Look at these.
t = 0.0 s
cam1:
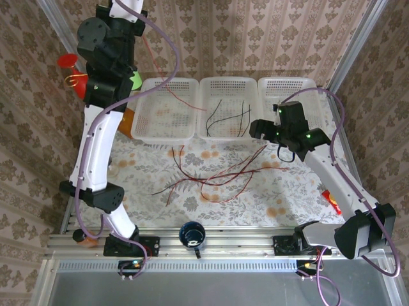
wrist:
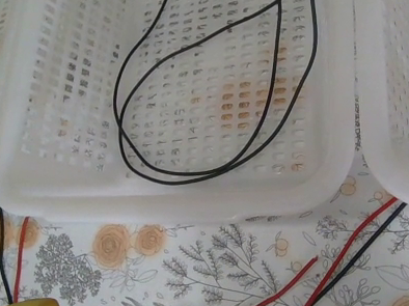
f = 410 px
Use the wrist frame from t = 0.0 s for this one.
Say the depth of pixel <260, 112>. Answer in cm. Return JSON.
{"estimate_cm": 34.2}
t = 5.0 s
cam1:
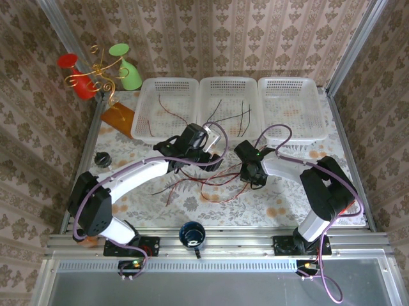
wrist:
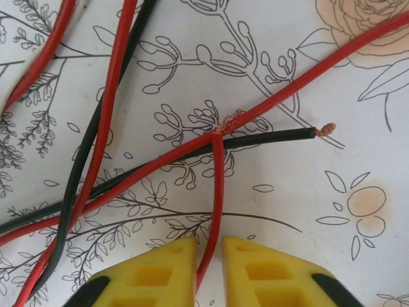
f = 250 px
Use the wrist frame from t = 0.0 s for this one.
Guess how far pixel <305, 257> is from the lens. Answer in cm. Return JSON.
{"estimate_cm": 29.9}
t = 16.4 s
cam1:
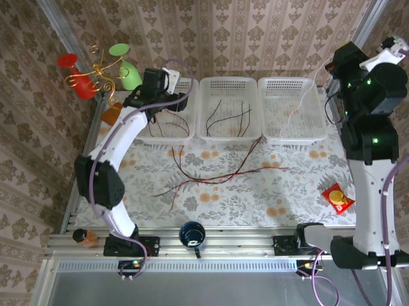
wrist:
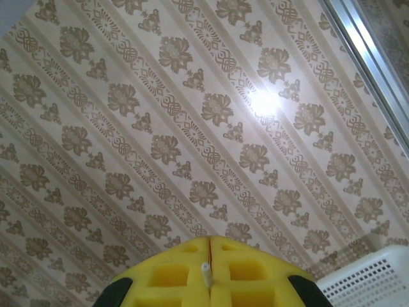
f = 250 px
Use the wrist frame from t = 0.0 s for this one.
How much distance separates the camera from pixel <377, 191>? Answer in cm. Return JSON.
{"estimate_cm": 28.8}
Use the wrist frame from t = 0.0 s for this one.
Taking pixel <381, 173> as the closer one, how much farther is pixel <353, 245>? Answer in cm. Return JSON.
{"estimate_cm": 9.3}
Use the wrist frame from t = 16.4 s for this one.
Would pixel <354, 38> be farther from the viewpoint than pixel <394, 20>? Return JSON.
{"estimate": true}
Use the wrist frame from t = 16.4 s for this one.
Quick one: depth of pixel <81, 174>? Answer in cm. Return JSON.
{"estimate_cm": 56.2}
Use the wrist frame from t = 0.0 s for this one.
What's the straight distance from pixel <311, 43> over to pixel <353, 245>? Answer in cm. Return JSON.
{"estimate_cm": 16.8}
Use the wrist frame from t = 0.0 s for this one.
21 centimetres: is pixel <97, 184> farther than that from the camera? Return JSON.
{"estimate": true}
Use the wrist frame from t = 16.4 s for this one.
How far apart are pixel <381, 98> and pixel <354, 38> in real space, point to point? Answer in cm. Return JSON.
{"estimate_cm": 13.3}
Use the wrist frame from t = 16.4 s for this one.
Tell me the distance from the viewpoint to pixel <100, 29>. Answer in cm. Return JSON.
{"estimate_cm": 47.4}
